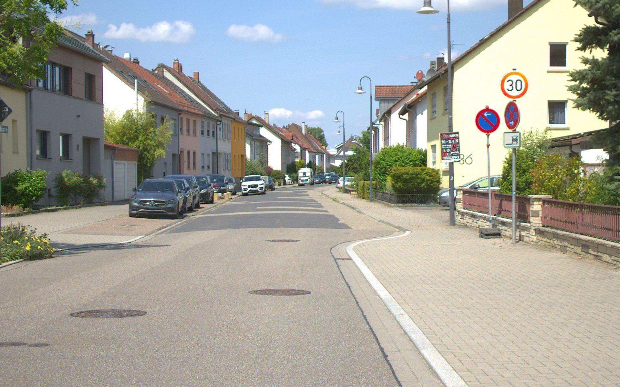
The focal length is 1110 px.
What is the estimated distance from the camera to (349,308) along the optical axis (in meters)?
12.9

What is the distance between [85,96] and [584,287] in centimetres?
4449

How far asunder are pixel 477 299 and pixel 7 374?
21.6ft

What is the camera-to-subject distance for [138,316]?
473 inches

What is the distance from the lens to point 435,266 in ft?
60.1

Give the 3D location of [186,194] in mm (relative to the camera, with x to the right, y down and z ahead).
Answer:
(-4544, 180, 41459)

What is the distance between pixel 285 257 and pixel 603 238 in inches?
233

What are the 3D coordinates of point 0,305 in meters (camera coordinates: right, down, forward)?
(-3.65, 1.37, 13.12)

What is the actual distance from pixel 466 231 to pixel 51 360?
2021cm

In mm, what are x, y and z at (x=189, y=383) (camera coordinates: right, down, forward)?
(-880, 1432, 8197)

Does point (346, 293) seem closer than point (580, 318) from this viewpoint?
No

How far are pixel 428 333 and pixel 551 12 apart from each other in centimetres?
4393

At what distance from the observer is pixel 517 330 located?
10.7 meters

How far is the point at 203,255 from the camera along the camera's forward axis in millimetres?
20935

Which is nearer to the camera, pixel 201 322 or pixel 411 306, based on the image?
pixel 201 322

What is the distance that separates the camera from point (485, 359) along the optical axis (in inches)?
362

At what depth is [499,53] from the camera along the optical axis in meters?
52.4

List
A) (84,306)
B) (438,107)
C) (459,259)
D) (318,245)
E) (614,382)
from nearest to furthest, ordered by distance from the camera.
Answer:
(614,382) → (84,306) → (459,259) → (318,245) → (438,107)

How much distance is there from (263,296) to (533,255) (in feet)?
23.9

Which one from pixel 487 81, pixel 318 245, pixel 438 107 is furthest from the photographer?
pixel 438 107

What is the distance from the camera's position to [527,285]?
49.0ft

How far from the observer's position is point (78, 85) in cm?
5574
